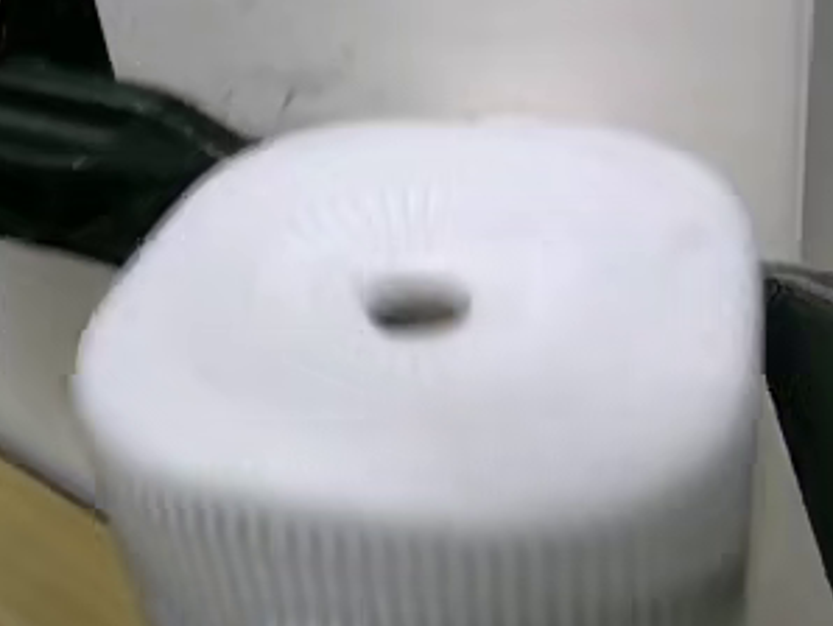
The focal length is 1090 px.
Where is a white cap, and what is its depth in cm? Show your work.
Location: (420, 384)
Opposite edges: (98, 455), (747, 506)
Size in pixels = sqrt((747 - 98)^2 + (506 - 455)^2) = 651 px
Physical size ≈ 5.2 cm
Depth = focal length * physical size / size in pixels = 1090 * 5.2 / 651 = 8.7 cm
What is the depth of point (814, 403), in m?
0.085
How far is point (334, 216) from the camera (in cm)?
10.9
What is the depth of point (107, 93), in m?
0.145
